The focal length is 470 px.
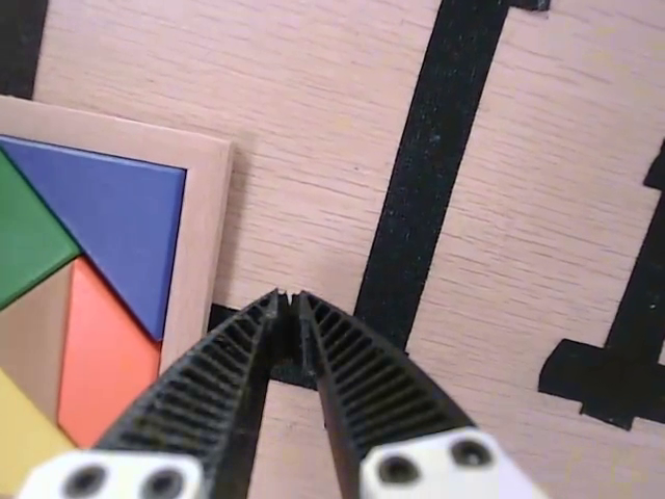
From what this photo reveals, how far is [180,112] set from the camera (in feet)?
0.43

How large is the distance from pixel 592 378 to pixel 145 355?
0.14m

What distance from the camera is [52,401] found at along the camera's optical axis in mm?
134

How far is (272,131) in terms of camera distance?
0.13 m

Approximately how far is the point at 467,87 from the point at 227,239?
0.264 ft

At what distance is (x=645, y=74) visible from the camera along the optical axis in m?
0.13

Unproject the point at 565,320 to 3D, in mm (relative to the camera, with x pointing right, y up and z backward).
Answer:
(73, -24, -145)

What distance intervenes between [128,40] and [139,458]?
105mm

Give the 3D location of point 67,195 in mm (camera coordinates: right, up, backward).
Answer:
(-68, 13, -125)

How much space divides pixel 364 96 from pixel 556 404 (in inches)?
4.42

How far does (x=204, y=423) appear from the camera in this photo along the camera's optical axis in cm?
8.5

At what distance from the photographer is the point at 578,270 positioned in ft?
0.47

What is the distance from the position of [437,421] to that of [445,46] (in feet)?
0.32

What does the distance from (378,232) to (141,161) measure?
0.223ft

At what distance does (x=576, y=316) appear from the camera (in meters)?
0.14

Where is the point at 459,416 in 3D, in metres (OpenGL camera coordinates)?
(0.024, -0.031, -0.086)

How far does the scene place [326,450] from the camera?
0.15 meters

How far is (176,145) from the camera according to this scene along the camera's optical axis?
125 millimetres
